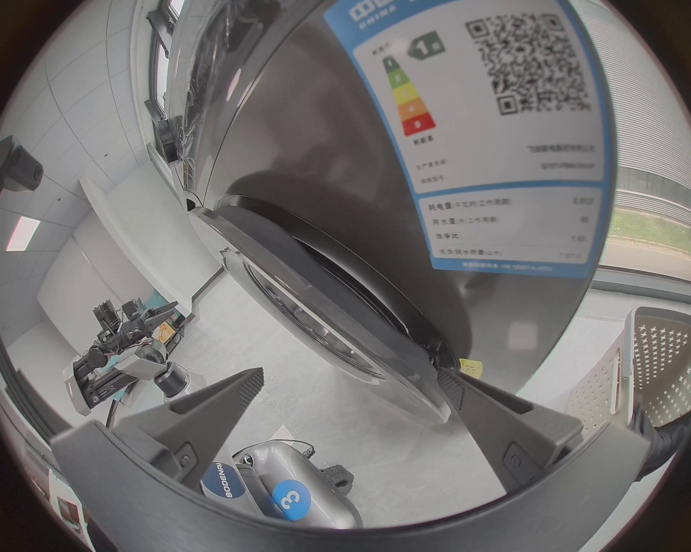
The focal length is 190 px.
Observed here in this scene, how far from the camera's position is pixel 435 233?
0.214ft

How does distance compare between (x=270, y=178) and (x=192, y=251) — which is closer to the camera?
(x=270, y=178)

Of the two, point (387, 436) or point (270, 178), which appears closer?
point (270, 178)

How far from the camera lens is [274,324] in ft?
3.95

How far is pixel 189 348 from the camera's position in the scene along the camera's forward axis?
5.310ft

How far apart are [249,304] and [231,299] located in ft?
1.77

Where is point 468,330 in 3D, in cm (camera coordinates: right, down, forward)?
(7.0, 3.1, 9.3)

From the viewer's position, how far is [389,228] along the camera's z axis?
0.251ft

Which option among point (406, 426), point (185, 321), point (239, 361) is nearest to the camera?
point (406, 426)

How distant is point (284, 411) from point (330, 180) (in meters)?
0.91

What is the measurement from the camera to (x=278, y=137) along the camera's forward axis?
0.227ft

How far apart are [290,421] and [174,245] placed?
3.36m

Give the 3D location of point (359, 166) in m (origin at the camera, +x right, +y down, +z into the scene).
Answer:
(0.005, -0.040, 0.062)

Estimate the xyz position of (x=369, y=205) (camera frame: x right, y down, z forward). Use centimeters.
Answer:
(1.0, -2.9, 7.3)

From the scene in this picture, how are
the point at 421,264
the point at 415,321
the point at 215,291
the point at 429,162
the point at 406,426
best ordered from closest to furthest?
1. the point at 429,162
2. the point at 421,264
3. the point at 415,321
4. the point at 406,426
5. the point at 215,291

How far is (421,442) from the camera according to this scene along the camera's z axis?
405 millimetres

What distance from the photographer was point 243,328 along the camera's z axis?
1369 millimetres

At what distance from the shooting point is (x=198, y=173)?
5.72 inches

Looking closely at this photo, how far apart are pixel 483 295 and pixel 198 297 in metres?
3.80

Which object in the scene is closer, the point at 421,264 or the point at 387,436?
the point at 421,264

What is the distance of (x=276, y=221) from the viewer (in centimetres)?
12.3

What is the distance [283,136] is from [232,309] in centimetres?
206.8

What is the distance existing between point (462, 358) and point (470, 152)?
0.448 ft
